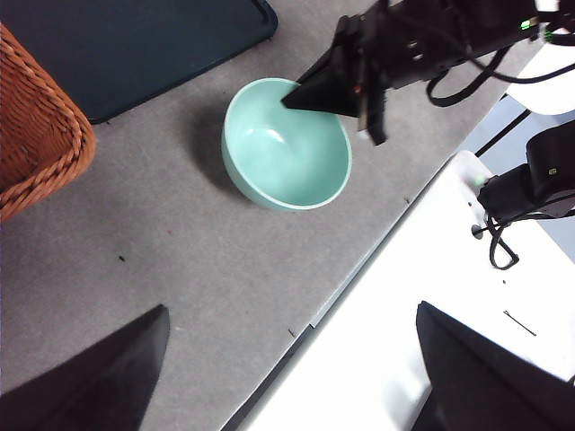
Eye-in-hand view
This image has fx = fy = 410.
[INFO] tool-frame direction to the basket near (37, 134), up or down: Up.
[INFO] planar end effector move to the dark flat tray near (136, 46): Left 15 cm; up 9 cm.
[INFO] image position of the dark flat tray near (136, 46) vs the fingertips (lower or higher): Higher.
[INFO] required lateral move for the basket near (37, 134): Left.
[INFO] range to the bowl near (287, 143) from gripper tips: 31 cm.
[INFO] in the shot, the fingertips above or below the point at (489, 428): Above.
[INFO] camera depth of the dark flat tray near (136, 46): 39 cm.
